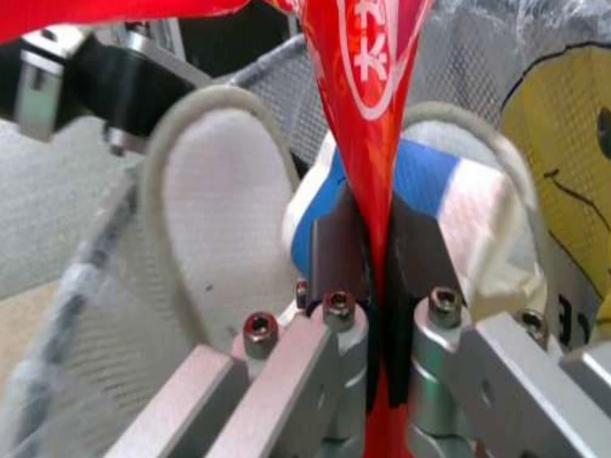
From the lens, the spot at [100, 339] is about sixteen centimetres away.
From the lens, the spot at [57, 370] is about fourteen centimetres away.
From the lens, the spot at [240, 236] is about seventeen centimetres away.
From the lens, the spot at [481, 21] is about seventeen centimetres away.
